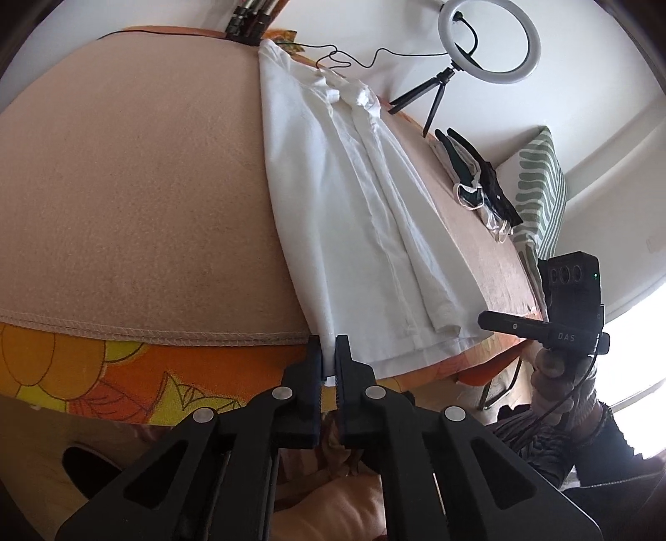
<question>The tan blanket at (125, 187) is less than 5.1 cm from camera, true?</question>
<answer>Nope</answer>
<question>the depth at the bag at (479, 183), in cm?</question>
<answer>41.3 cm</answer>
<question>How far does the camera sit from the white shirt at (354, 217), in cm?</question>
<answer>19.1 cm</answer>
